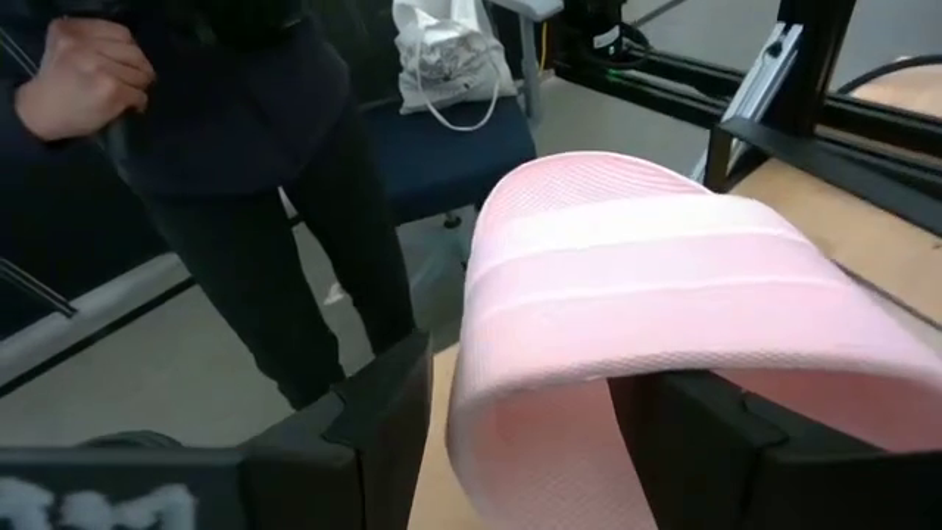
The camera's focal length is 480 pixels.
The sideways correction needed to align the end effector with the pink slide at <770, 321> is 1.6in to the right.
